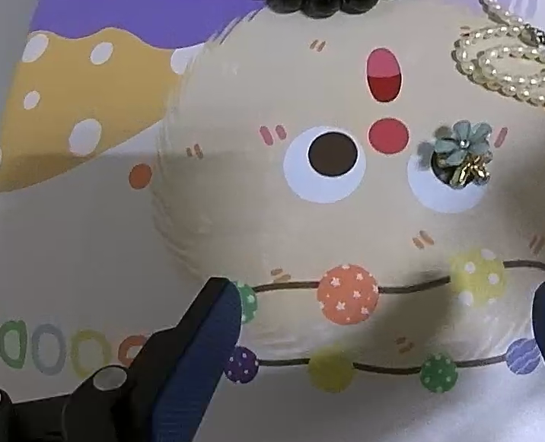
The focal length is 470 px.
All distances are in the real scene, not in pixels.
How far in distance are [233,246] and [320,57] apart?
3.27 inches

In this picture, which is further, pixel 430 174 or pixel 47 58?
pixel 47 58

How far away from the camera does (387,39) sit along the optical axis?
17.9 centimetres

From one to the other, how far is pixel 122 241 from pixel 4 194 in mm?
73

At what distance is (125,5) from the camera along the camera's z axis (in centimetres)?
21.0

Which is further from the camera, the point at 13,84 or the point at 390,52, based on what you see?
the point at 13,84

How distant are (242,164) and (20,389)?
0.136m

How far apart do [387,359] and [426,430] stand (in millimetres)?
28

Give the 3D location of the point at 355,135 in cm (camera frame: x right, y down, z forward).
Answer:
(3.0, -3.2, 17.0)

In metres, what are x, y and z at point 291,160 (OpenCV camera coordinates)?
(0.007, -0.022, 0.172)

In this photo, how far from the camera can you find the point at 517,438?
0.432 feet

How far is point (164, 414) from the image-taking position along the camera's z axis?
0.080 m

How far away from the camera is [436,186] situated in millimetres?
159

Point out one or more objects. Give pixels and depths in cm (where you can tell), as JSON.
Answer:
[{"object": "pearl necklace", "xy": [525, 35]}, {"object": "cartoon-printed cloth", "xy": [117, 74], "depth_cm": 19.9}]

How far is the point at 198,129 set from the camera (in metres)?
0.183

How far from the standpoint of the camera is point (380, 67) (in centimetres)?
17.6

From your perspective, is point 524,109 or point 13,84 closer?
point 524,109

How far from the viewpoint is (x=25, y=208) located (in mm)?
190
